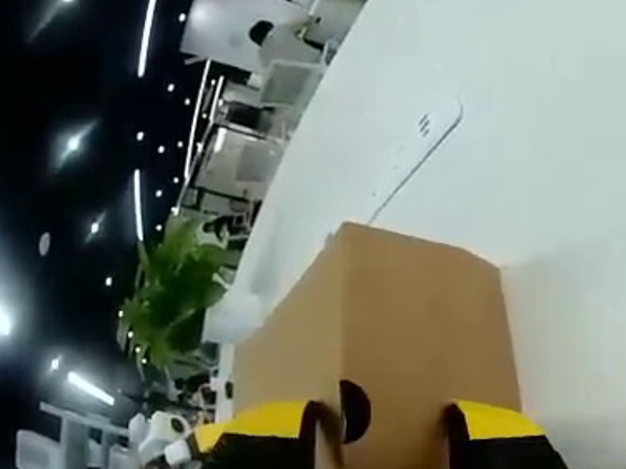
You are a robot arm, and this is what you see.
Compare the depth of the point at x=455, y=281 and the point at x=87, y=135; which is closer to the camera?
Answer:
the point at x=455, y=281
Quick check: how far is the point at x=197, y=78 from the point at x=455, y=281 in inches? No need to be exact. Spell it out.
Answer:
two hundred thirty-eight inches
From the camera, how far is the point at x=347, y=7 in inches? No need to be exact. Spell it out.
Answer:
ninety-eight inches
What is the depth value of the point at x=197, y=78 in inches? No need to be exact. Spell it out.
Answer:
two hundred six inches
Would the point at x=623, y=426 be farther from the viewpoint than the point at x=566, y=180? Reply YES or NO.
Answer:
NO
